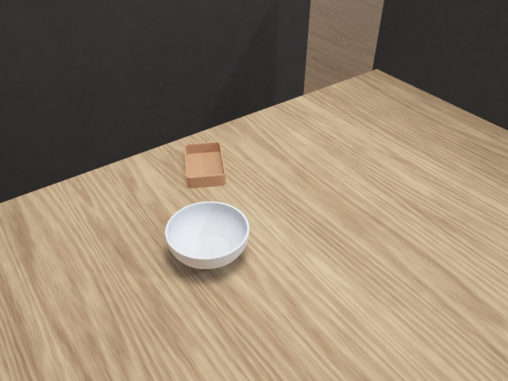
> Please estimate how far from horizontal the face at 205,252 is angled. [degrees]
About 0 deg.
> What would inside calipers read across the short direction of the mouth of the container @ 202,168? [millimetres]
About 55 mm.
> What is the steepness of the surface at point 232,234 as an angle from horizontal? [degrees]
About 40 deg.
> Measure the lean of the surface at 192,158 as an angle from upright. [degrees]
About 90 deg.
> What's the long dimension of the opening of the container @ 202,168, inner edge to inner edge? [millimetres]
About 87 mm.
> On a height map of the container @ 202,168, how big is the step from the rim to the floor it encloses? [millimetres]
About 18 mm.
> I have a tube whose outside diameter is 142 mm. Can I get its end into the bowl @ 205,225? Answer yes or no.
No.
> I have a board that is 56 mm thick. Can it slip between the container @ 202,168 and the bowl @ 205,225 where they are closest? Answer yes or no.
Yes.
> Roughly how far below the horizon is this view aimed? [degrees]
About 39 deg.
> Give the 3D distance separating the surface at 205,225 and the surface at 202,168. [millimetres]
About 143 mm.
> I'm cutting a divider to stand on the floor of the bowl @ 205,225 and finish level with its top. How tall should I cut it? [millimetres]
About 38 mm.
